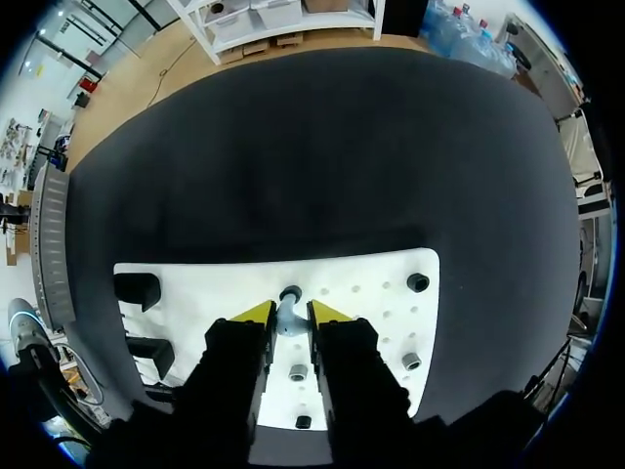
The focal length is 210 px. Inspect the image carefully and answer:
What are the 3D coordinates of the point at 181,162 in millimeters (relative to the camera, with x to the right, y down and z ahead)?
(-105, -58, 154)

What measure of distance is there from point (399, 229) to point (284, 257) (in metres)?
0.078

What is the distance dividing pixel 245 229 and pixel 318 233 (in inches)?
1.99

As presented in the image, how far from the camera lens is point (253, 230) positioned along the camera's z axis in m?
0.139

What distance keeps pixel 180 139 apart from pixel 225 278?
0.135 meters

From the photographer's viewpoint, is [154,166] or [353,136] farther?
[154,166]

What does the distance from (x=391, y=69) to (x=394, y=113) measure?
5.6 centimetres

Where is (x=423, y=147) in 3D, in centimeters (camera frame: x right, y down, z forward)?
(9.1, -6.0, 12.5)

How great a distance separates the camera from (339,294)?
0.403 ft

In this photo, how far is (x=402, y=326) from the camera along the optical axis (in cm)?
11.5

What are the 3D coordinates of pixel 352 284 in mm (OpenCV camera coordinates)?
(32, 35, 122)

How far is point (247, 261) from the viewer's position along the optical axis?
13.9 cm

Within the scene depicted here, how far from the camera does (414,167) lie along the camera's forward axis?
0.411 feet

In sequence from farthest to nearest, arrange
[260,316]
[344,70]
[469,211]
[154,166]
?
[154,166] → [344,70] → [469,211] → [260,316]

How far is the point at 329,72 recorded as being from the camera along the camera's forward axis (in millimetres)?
140

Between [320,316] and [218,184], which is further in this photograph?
[218,184]

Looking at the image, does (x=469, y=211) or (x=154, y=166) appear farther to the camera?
(x=154, y=166)

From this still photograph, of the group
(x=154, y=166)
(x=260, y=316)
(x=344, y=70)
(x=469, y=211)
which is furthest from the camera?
(x=154, y=166)

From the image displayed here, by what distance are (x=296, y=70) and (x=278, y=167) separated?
0.323 ft

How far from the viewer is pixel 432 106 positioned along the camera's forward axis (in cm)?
12.5

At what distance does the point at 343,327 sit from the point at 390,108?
0.153m

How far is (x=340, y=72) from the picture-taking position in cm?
13.8

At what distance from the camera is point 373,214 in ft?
0.420
